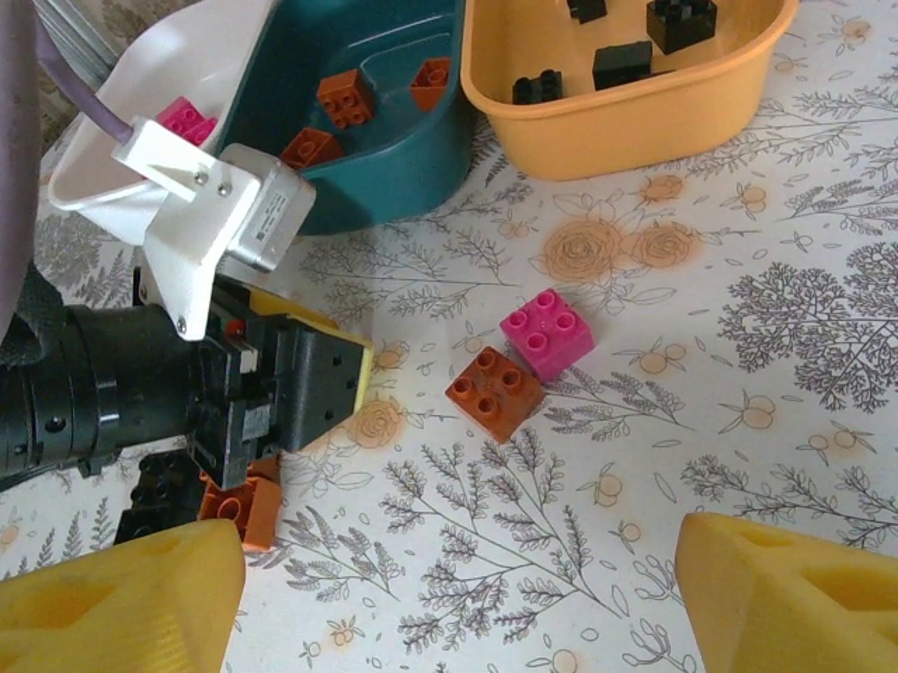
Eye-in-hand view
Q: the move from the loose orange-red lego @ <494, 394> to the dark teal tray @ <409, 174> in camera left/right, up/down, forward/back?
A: Left by 44 mm, up by 118 mm, forward by 63 mm
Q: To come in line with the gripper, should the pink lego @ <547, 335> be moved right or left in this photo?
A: Left
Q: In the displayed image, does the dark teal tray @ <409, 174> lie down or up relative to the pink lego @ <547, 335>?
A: Up
